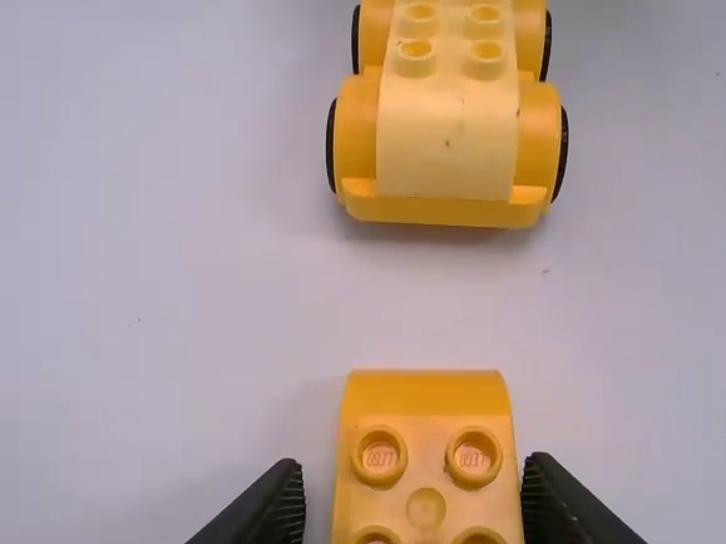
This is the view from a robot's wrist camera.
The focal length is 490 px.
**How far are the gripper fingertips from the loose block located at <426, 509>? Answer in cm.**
1.5 centimeters

